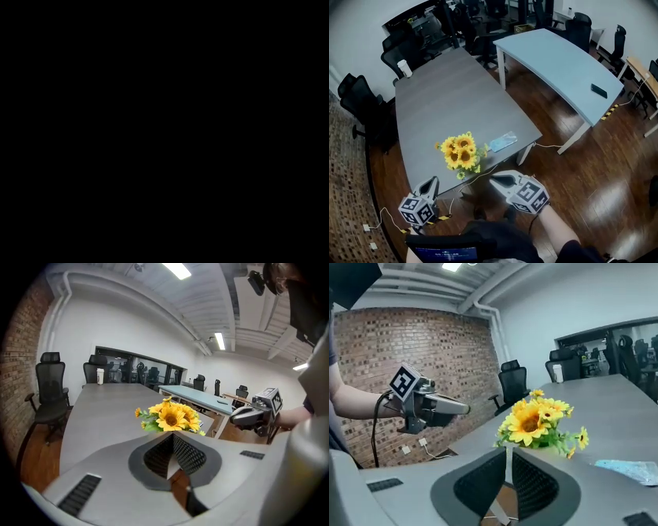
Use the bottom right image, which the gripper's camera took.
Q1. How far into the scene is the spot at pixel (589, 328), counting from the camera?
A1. Around 1.26 m

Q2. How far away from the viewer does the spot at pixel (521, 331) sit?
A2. Around 2.07 m

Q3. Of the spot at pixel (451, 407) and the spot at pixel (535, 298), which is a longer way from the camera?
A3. The spot at pixel (535, 298)

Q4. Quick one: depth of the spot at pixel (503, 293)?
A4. Around 1.93 m

